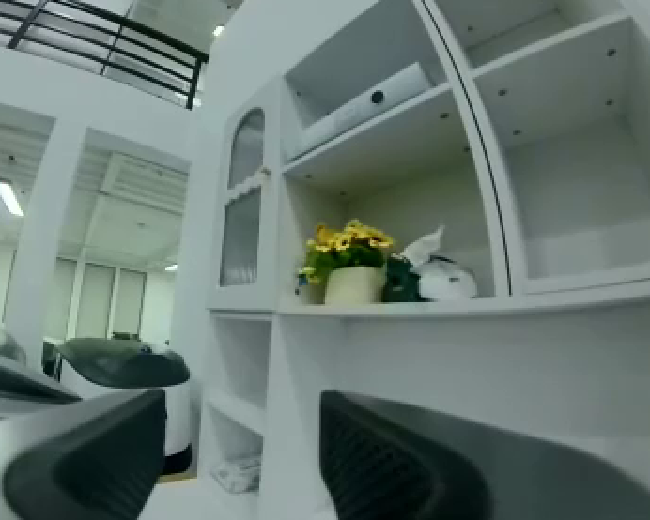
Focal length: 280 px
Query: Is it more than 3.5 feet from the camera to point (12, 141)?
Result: Yes.
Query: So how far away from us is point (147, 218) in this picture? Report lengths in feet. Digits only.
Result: 10.4
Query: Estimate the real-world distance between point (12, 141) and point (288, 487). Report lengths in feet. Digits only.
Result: 10.3
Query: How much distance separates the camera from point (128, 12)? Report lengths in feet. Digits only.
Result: 6.6
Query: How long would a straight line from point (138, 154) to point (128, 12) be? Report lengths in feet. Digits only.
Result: 7.1
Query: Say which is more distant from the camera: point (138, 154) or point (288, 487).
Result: point (138, 154)
